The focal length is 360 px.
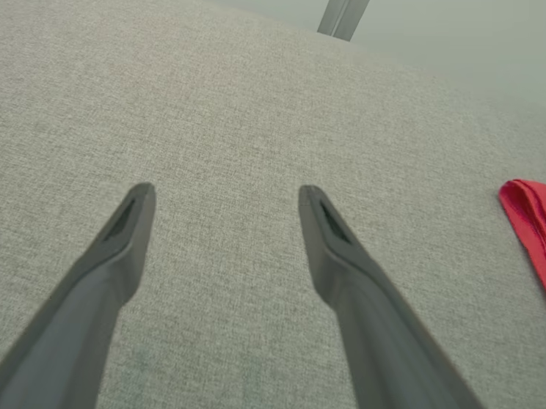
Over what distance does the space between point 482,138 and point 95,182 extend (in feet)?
1.06

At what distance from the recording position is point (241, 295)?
0.18 m

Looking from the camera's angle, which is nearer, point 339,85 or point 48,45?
point 48,45

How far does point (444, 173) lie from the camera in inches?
11.04

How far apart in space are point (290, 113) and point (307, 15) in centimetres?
57.3

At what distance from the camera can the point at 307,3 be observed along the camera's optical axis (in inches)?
28.47

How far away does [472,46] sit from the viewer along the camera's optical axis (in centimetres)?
78.2

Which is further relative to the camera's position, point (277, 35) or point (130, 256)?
point (277, 35)

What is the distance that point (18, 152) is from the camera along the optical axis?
0.18 m

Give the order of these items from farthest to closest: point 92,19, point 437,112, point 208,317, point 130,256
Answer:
point 437,112, point 92,19, point 208,317, point 130,256

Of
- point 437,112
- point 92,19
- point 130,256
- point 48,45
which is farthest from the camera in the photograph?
point 437,112

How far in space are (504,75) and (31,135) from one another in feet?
3.08

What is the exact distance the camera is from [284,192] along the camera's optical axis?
220 mm

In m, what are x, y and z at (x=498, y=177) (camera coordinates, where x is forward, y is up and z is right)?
(0.299, 0.021, 0.172)

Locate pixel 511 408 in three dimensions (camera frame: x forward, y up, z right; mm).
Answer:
(189, -97, 112)

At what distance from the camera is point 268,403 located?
0.16m

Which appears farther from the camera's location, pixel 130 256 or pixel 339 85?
pixel 339 85

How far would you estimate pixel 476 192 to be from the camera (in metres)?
0.28

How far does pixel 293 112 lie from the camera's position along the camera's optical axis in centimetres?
27.7

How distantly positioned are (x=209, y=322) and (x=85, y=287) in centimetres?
10.3

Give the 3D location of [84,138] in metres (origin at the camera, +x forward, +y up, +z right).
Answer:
(0.197, 0.039, -0.112)

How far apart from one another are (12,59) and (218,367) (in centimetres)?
24.8
